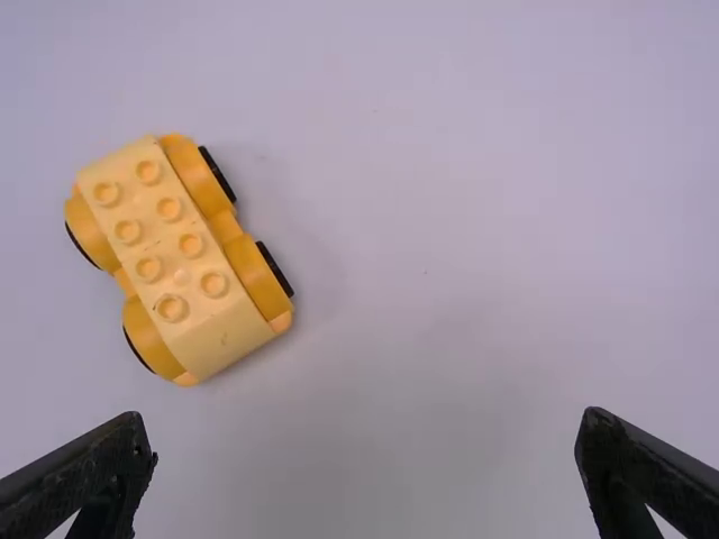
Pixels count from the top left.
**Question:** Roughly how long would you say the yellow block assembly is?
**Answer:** 0.087 metres

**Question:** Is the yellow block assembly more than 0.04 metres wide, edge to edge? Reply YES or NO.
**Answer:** YES

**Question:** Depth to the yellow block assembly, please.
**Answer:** 0.153 metres

